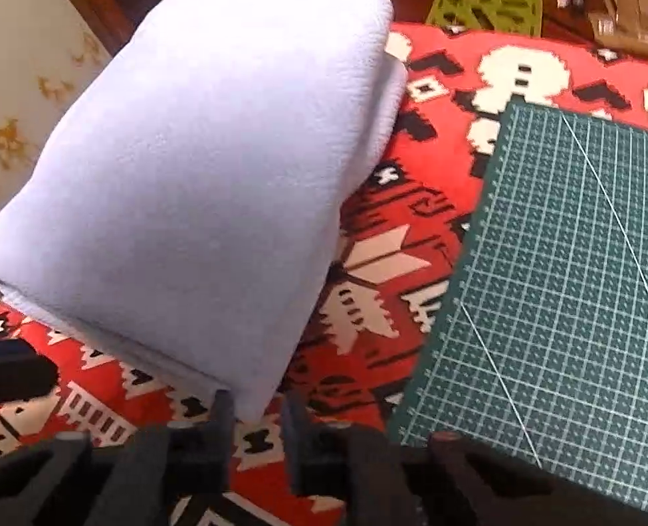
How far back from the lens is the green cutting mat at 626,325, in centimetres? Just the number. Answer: 20.4
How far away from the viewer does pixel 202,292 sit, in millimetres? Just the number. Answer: 196
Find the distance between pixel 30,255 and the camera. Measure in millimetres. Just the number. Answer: 203
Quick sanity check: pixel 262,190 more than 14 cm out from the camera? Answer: yes
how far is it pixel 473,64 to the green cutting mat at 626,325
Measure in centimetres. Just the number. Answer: 21.8
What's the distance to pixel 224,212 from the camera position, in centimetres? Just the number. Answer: 20.8
